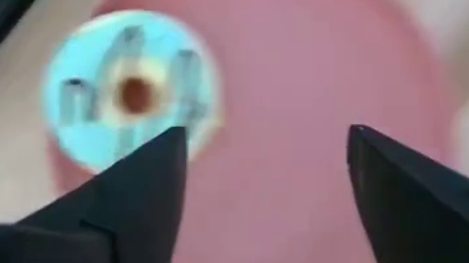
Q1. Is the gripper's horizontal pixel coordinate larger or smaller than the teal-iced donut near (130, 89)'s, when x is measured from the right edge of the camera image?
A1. Smaller

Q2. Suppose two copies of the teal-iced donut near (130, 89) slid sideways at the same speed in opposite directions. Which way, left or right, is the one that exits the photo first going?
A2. Left

